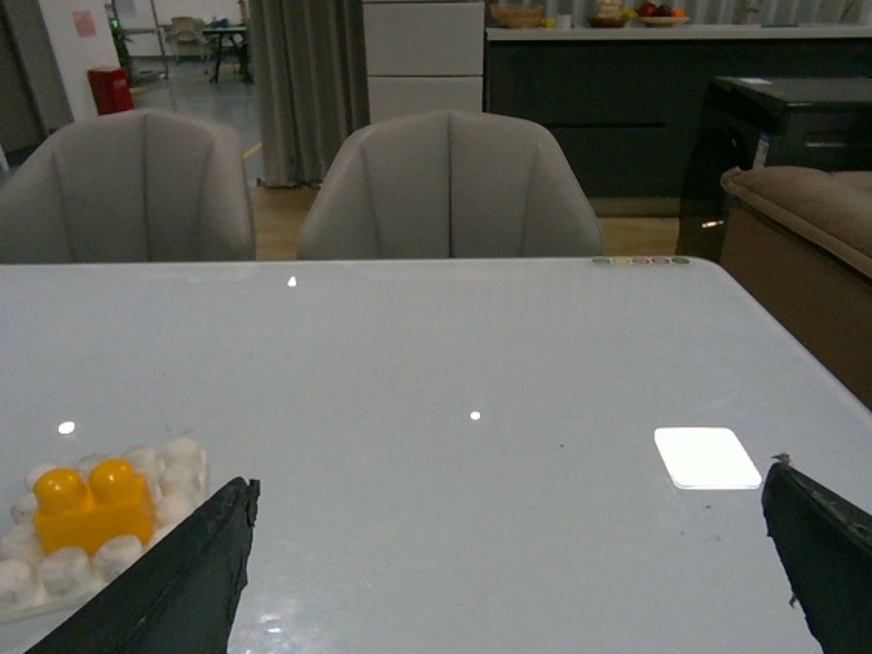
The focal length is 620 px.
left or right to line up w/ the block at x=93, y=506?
Relative to the end effector, the block at x=93, y=506 falls on the left.
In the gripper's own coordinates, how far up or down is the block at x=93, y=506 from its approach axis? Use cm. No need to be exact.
The end-effector-frame vertical offset from the gripper line to the block at x=93, y=506 comes out to 20 centimeters down.
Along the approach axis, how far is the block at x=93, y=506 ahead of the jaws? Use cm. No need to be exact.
Moving straight along its axis, the tool tip reaches the level of the block at x=93, y=506 after 20 centimeters.
